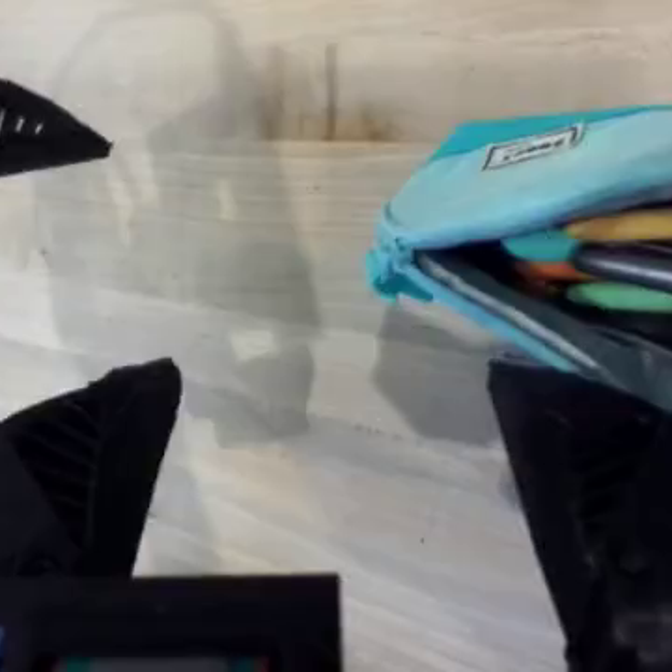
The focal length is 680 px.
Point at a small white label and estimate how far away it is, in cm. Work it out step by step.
Location: (504, 155)
Endpoints: (487, 158), (578, 137)
Size in pixels = √((578 − 487)² + (158 − 137)²) = 93 px
True size ≈ 3.2 cm
Distance from the camera = focal length × true size / size in pixels = 680 × 3.2 / 93 = 23.4 cm
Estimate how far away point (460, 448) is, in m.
0.315
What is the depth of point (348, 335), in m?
0.339
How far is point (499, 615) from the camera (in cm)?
31.4
